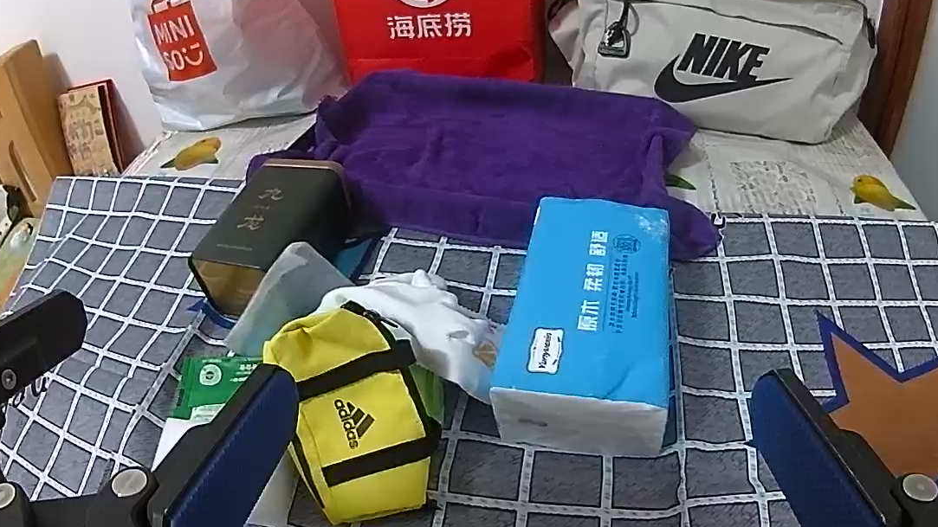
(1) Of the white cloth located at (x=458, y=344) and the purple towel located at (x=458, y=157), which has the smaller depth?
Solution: The white cloth
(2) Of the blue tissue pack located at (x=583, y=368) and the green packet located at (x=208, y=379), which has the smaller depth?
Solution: The blue tissue pack
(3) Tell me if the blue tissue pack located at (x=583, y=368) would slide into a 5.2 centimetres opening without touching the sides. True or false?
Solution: False
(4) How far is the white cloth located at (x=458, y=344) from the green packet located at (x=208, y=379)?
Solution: 17.9 centimetres
